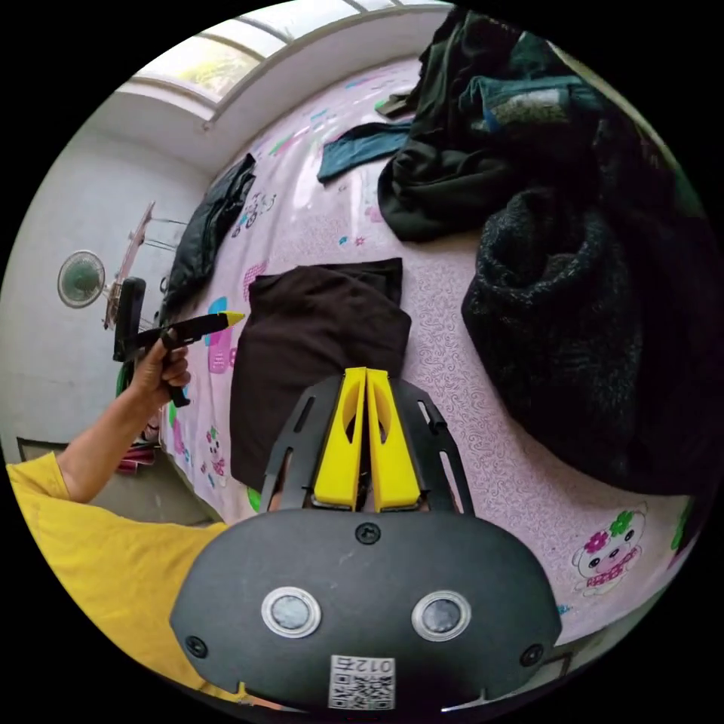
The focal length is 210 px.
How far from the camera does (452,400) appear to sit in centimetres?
23.2

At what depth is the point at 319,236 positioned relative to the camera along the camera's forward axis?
36.9cm

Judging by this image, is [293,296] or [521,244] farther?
[293,296]

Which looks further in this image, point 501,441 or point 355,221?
point 355,221

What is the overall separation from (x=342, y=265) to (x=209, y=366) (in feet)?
1.781

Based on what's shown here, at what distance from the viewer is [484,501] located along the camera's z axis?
0.196 metres

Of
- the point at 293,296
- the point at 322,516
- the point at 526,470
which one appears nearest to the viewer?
the point at 322,516

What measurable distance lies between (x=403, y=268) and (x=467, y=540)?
11.96 inches

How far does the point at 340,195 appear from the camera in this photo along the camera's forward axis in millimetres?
359

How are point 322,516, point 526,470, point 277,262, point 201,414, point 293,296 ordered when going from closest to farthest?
point 322,516
point 526,470
point 293,296
point 277,262
point 201,414

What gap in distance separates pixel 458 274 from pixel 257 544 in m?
0.300

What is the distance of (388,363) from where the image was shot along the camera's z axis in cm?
23.8

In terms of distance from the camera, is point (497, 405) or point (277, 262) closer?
point (497, 405)

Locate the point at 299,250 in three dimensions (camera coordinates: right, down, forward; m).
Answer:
(-0.127, -0.248, 0.393)

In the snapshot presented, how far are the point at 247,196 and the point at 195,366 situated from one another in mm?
753

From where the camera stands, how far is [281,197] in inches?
19.32

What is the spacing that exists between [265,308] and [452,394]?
0.341 metres

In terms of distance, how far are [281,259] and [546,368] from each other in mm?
498

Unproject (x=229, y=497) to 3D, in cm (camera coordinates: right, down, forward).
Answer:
(-36.3, 35.6, 45.6)

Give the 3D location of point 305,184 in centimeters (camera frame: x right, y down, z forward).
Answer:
(-15.3, -50.6, 44.0)

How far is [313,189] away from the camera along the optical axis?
414 mm

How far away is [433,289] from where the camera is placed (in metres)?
0.255

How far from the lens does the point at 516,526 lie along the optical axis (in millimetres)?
169
